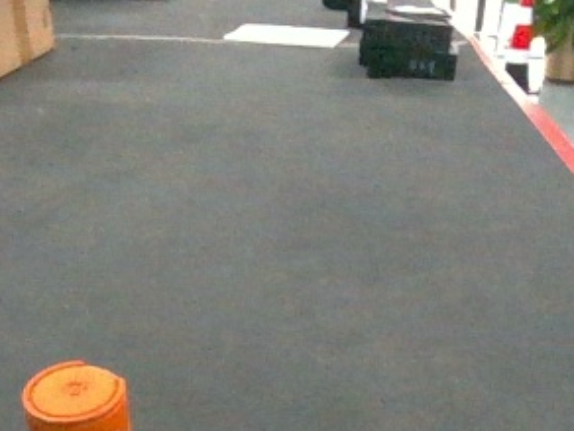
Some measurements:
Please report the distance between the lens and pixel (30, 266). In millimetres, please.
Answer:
About 644 millimetres.
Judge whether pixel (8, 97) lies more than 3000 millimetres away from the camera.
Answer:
No.
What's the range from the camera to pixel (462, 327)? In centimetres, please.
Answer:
About 56.9 centimetres.
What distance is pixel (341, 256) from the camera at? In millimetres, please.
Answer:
About 675 millimetres.
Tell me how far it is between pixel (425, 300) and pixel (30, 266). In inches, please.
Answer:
About 12.5 inches.
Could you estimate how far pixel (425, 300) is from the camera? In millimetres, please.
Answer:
About 607 millimetres.
